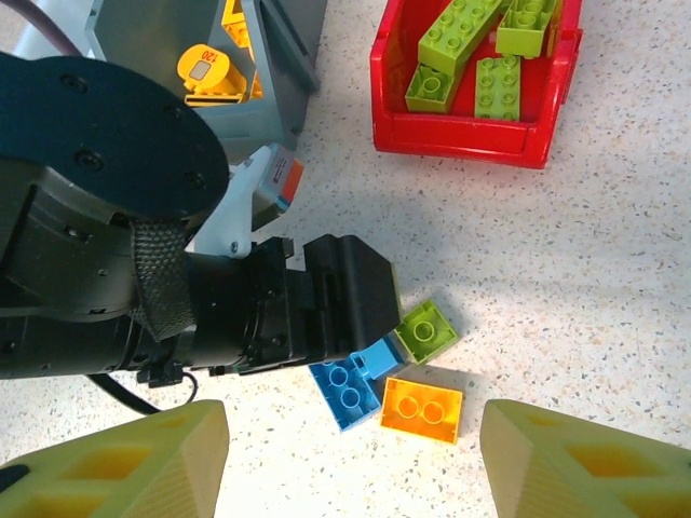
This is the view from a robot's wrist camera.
1. Is 'go right' good advice for getting the gripper to the green brick at <498, 83>, judging by the camera view?
yes
2. To separate the green brick at <498, 83> from the gripper, is it good advice to move the green brick at <498, 83> toward the camera image's left?
no
